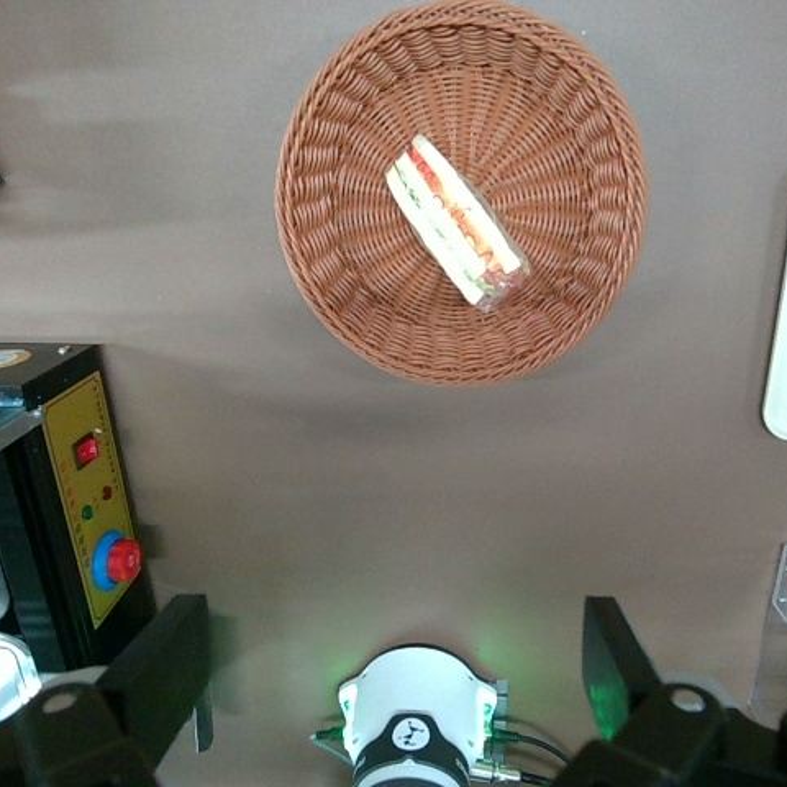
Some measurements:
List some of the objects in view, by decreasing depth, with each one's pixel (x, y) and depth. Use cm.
1. brown wicker basket: [515, 102], 50.8 cm
2. plastic wrapped food: [453, 222], 47.1 cm

